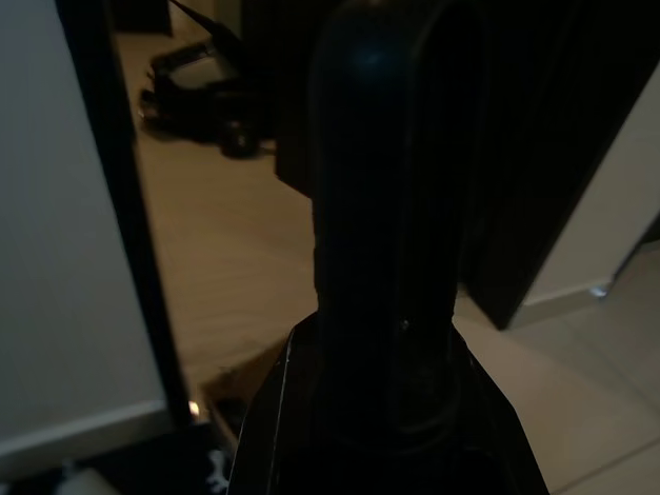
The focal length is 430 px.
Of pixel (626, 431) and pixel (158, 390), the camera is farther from pixel (626, 431).
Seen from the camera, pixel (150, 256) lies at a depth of 48.2cm.
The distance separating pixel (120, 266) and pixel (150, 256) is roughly 3.3cm.
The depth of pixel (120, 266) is 47.5cm.
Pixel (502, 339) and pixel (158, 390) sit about 70.6cm from each other.
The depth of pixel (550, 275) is 88.2cm.
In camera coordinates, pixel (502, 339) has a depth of 93.8cm.
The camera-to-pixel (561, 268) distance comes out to 88.3cm.
